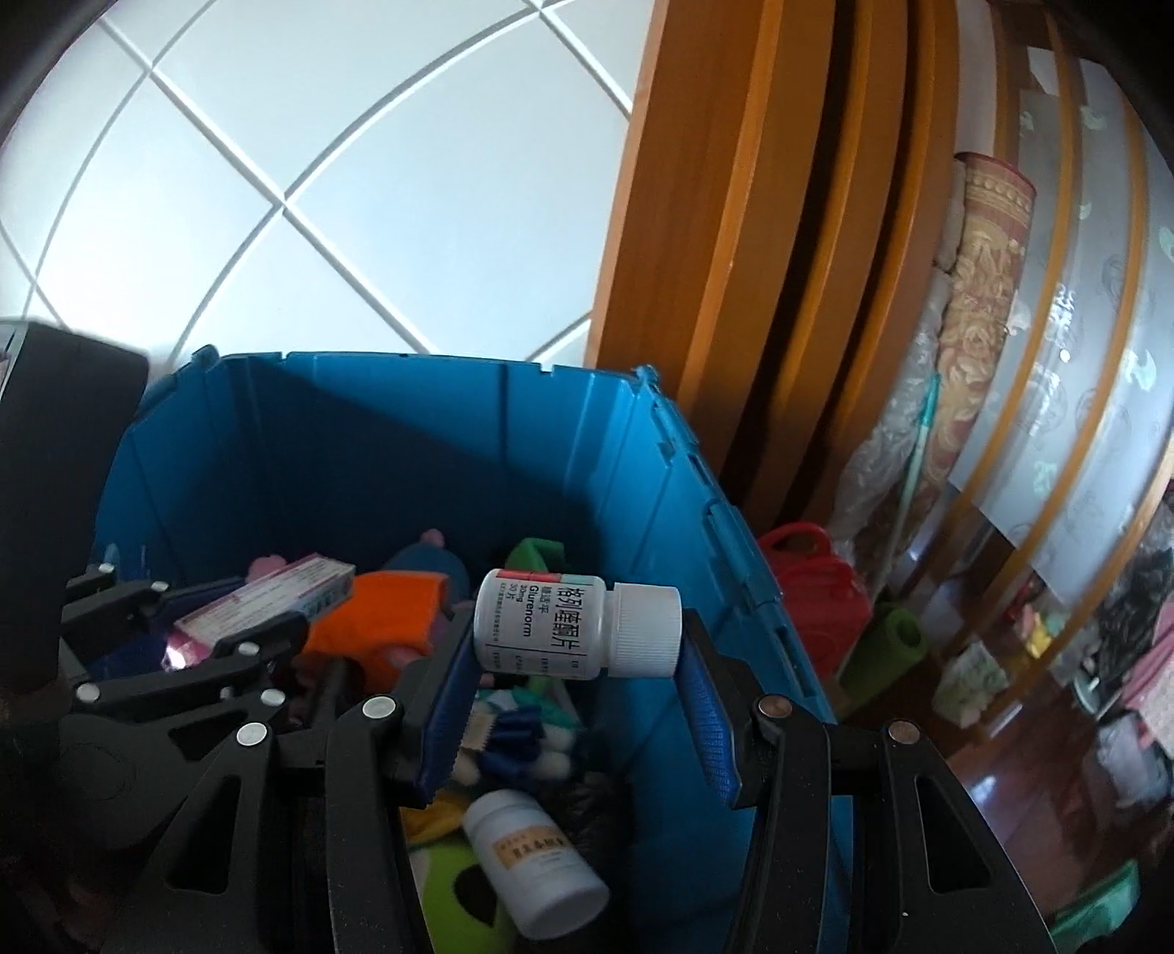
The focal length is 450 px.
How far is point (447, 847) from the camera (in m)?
0.178
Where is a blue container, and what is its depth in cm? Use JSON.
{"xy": [242, 459], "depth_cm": 33.3}
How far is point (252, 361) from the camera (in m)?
0.305
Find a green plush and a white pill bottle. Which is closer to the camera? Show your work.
Green plush: at (450, 859), depth ≈ 17.1 cm
White pill bottle: at (536, 624), depth ≈ 10.4 cm
Comparison: 10.4 < 17.1
Closer to the camera: white pill bottle
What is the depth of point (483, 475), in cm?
38.6
